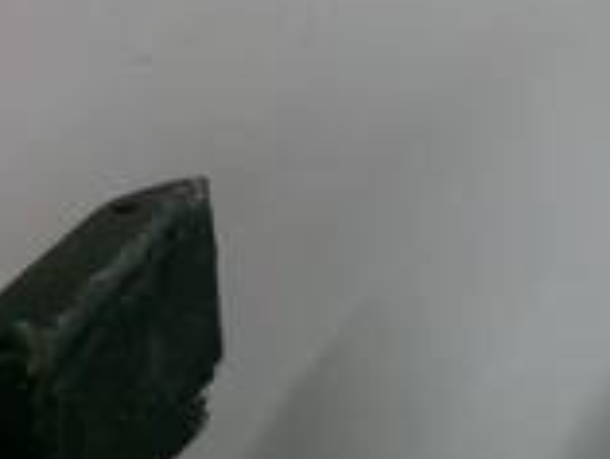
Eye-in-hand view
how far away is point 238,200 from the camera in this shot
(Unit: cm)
It's 14.5 centimetres away.
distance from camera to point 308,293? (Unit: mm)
Point 308,293 sits about 136 millimetres away.
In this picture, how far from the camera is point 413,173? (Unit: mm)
I'd estimate 145 millimetres.
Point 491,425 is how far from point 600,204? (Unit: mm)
Just about 44 millimetres.
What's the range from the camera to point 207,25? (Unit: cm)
Somewhere near 16.2 centimetres.
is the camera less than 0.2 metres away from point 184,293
yep
